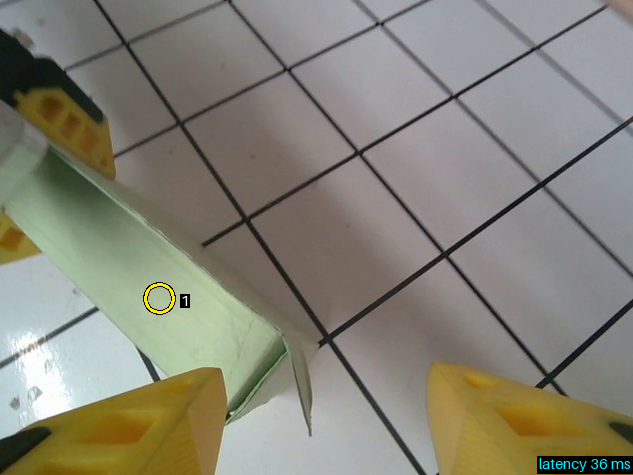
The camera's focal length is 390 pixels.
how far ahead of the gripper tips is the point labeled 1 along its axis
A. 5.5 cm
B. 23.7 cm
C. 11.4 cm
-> A. 5.5 cm
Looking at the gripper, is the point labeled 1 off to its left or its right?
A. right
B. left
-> B. left
